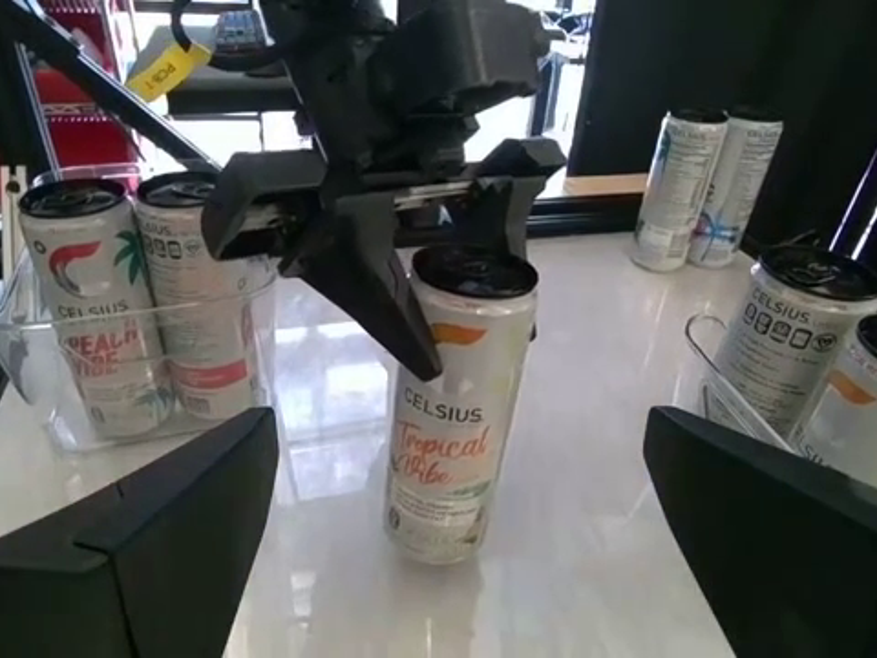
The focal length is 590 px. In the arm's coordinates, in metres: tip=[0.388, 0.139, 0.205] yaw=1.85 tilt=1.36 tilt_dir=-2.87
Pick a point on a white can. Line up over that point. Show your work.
White can: pixel (813, 293)
Where the gripper would land: below the image
Gap right in the image ≈ 0.179 m
Gap up in the image ≈ 0.160 m
Image right, in the arm's axes = (cos(yaw), sin(yaw)) = (cos(1.85), sin(1.85)) = (-0.276, 0.961)
Image up, in the arm's axes = (-sin(yaw), cos(yaw)) = (-0.961, -0.276)
Move = gap right × image right + gap up × image up = 0.179 × (-0.276, 0.961) + 0.160 × (-0.961, -0.276) = (-0.203, 0.128) m
Goal = tip + move = (0.388, 0.139) + (-0.203, 0.128) = (0.185, 0.267) m
Length of the move = √((-0.203)² + 0.128²) = 0.240 m
Already lined up (within 0.02 m)? 0.240 ≥ 0.02, so no
